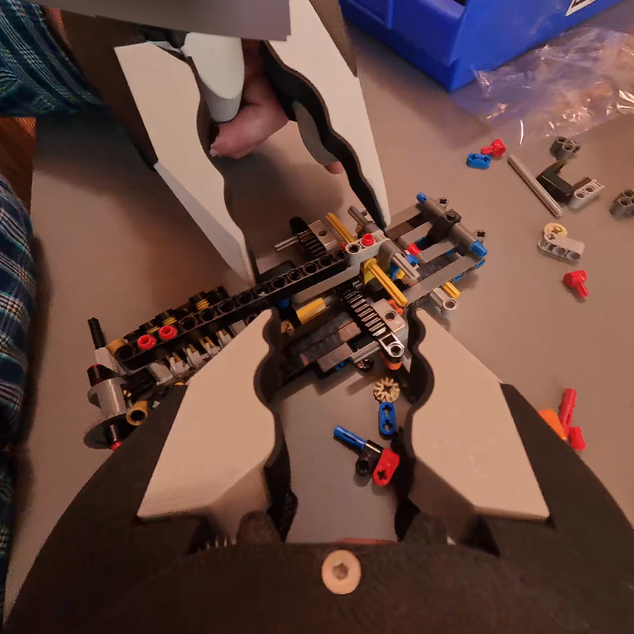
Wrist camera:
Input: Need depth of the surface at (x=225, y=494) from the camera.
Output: 63 mm from the camera.
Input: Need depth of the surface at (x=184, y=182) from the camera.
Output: 147 mm from the camera.
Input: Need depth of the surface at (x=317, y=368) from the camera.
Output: 161 mm from the camera.
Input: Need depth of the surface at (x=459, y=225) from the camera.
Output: 176 mm from the camera.
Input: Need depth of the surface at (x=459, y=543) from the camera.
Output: 61 mm from the camera.
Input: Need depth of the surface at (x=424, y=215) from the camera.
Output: 188 mm from the camera.
